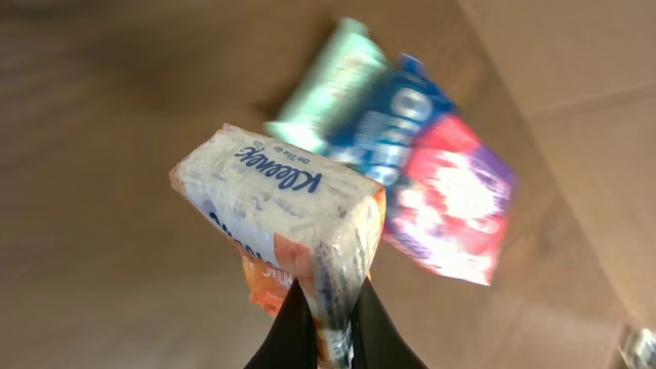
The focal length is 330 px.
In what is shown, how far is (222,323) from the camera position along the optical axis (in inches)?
9.52

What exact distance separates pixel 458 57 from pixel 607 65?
14.8 cm

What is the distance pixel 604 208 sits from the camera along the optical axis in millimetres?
441

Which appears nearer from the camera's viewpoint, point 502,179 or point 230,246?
point 230,246

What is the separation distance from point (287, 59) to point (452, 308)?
0.964 ft

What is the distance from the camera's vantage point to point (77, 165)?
0.692 feet

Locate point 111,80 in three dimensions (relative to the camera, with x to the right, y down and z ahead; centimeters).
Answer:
(-14.5, -7.0, 22.4)

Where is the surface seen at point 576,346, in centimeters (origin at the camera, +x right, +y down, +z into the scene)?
(33.7, 22.0, 44.1)

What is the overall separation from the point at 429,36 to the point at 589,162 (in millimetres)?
263

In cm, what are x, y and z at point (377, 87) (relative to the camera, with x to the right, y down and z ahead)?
(4.4, -8.0, 27.9)

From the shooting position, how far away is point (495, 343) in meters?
0.37

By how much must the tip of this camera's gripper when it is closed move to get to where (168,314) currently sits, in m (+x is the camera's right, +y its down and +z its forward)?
(-0.107, 0.055, 0.132)

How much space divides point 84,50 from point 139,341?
7.73 inches

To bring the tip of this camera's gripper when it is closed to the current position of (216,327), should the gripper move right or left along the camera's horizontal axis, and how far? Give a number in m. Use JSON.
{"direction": "left", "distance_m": 0.078}

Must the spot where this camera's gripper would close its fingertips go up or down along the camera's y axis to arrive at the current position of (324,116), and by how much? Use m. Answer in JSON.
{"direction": "up", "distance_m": 0.087}

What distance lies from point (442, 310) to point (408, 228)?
13.4 centimetres

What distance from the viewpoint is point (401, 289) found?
317mm

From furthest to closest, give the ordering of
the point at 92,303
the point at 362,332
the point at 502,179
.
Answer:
the point at 502,179 > the point at 92,303 > the point at 362,332

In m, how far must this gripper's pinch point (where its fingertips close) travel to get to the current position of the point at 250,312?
0.18

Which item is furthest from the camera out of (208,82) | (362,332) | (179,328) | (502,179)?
(502,179)

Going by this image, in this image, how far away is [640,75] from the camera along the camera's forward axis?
33.4 cm

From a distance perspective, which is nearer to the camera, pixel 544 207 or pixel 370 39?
pixel 370 39

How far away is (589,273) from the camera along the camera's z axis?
0.48m

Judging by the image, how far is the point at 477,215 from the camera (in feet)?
0.94

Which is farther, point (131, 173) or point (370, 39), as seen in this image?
point (370, 39)

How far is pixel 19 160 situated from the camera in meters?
0.20

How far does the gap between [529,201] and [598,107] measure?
0.13 m
